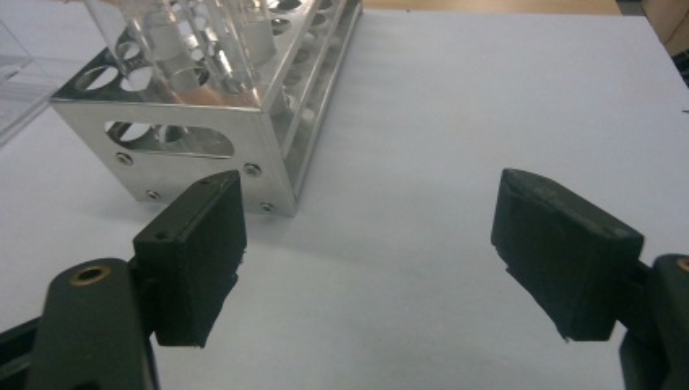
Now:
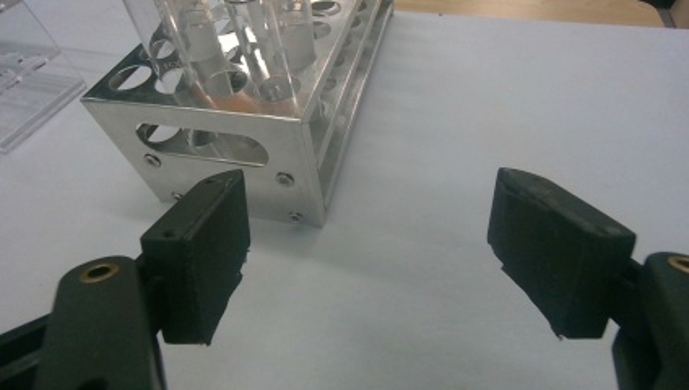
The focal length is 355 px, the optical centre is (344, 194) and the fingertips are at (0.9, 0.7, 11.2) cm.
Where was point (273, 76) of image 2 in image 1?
[235, 71]
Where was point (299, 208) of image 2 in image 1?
[269, 198]
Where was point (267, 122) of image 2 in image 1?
[229, 114]
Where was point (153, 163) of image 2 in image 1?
[125, 161]
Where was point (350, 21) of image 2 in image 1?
[310, 18]
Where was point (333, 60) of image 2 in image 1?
[294, 54]
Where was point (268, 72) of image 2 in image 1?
[230, 67]
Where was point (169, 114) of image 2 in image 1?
[136, 111]
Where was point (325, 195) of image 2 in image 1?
[295, 185]
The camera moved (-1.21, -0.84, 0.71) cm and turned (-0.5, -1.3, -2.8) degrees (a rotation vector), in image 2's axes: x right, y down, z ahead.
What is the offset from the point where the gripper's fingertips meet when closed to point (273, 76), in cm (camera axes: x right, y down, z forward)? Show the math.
Match in image 1: (235, 71)
Lens distortion: small
With the camera's turn undone = (235, 71) rotated by (0.5, 1.3, 2.8) degrees = (250, 63)
Disparity in x = 250 − 273 = -23 px
Pixels from centre = 250 − 344 = -94 px
Depth = (focal length × move right − pixels from centre × move ahead) / disparity = (355 × (-1.21) − (-94) × 0.71) / (-23) = (-429.55 − (-66.74)) / (-23) = -362.81 / (-23) = 15.8 cm
Right of the camera = (x − centre x) × depth / focal length = (273 − 344) × 15.8 / 355 = -3.2 cm
Down from the camera = (y − centre y) × depth / focal length = (76 − 194) × 15.8 / 355 = -5.3 cm
Offset = (right, down, depth) − fingertips = (-3.2, -5.3, 15.8) − (0.9, 0.7, 11.2) = (-4.1, -6.0, 4.6) cm
If I closed now, would that point be between the fingertips? no
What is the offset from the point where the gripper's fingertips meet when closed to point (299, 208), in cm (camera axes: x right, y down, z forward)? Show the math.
Match in image 1: (269, 198)
Lens distortion: small
With the camera's turn undone = (269, 198) rotated by (0.5, 1.3, 2.8) degrees = (277, 191)
Disparity in x = 277 − 299 = -22 px
Pixels from centre = 277 − 344 = -67 px
Depth = (focal length × move right − pixels from centre × move ahead) / disparity = (355 × (-1.21) − (-67) × 0.71) / (-22) = (-429.55 − (-47.57)) / (-22) = -381.98 / (-22) = 17.4 cm
Right of the camera = (x − centre x) × depth / focal length = (299 − 344) × 17.4 / 355 = -2.2 cm
Down from the camera = (y − centre y) × depth / focal length = (208 − 194) × 17.4 / 355 = 0.7 cm
Offset = (right, down, depth) − fingertips = (-2.2, 0.7, 17.4) − (0.9, 0.7, 11.2) = (-3.1, 0.0, 6.2) cm
If I closed now, would that point be between the fingertips? no
